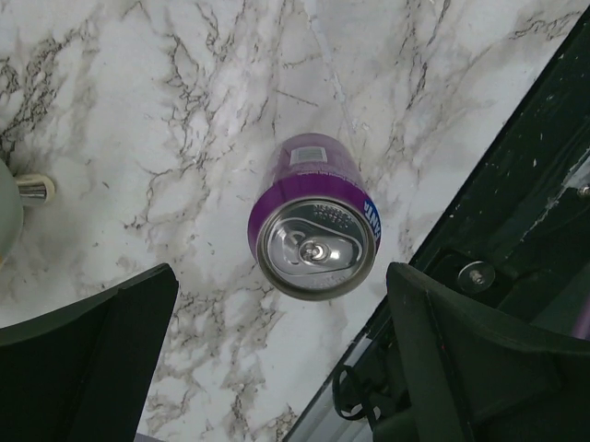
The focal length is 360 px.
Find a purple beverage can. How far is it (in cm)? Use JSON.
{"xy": [314, 223], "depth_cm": 15.8}
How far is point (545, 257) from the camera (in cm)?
29.0
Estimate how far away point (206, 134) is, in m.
0.255
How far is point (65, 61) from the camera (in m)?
0.236
